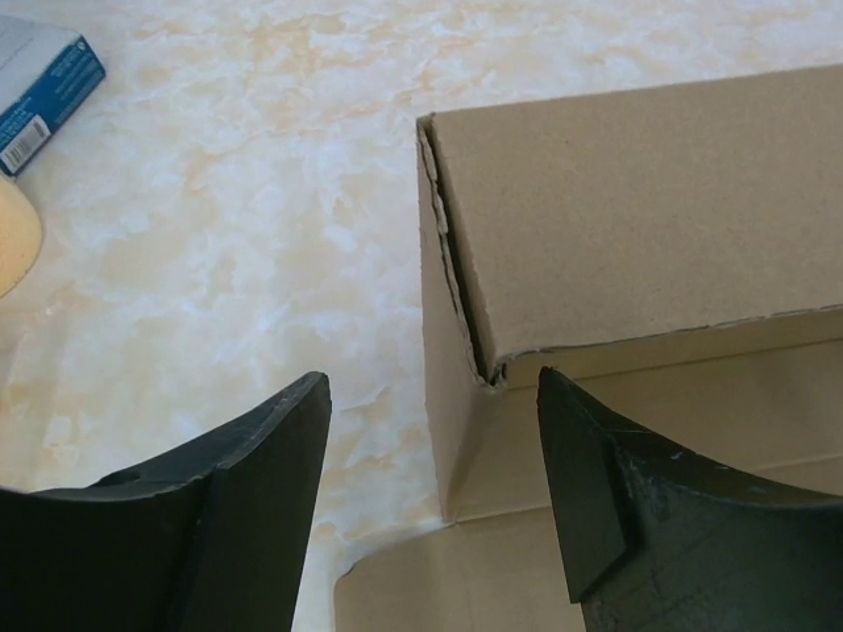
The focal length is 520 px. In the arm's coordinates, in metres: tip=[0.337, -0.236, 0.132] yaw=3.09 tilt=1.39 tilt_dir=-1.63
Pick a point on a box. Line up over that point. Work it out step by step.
Box: pixel (50, 69)
Going straight down, the gripper lands at: (428, 473)
Gap right in the image ≈ -0.250 m
Gap up in the image ≈ 0.248 m
Image right, in the arm's axes = (cos(yaw), sin(yaw)) = (cos(3.09), sin(3.09)) = (-0.999, 0.052)
Image up, in the arm's axes = (-sin(yaw), cos(yaw)) = (-0.052, -0.999)
Move = gap right × image right + gap up × image up = -0.250 × (-0.999, 0.052) + 0.248 × (-0.052, -0.999) = (0.237, -0.261) m
New position = tip + move = (0.337, -0.236) + (0.237, -0.261) = (0.574, -0.497) m
Length of the move = √(0.237² + (-0.261)²) = 0.353 m
Lined up already (within 0.02 m)? 0.353 ≥ 0.02, so no
